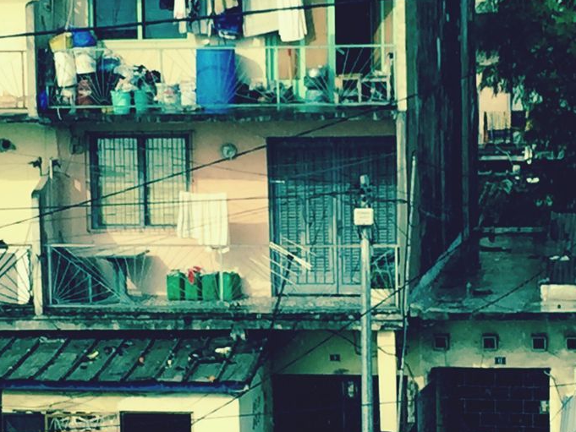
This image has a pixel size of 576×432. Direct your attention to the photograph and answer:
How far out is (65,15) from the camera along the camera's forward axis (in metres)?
29.4

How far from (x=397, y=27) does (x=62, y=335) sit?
23.8 ft

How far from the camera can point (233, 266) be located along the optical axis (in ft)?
96.9

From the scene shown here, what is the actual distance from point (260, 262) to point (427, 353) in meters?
3.16

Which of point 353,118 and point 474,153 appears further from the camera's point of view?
point 474,153

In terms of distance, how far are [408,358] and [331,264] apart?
2128mm

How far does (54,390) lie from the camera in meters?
27.7

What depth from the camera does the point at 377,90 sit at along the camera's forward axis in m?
28.4

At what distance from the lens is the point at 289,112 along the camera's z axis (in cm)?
2822

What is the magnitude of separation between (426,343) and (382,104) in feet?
12.6

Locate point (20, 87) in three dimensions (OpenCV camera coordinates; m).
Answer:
(-4.32, -2.08, 29.12)

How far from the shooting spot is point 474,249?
3488 centimetres

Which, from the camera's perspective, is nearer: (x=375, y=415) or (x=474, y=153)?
(x=375, y=415)

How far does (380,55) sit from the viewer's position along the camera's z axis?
29154mm

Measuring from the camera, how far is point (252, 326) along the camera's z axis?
28252 mm

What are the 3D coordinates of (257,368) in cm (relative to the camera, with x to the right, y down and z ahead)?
(-47, 235, 2781)

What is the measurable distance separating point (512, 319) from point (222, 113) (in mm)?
5540

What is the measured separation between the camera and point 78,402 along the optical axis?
2767 centimetres

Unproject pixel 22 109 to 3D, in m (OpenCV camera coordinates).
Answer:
(-4.27, -1.72, 28.98)

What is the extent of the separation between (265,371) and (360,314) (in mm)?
2167
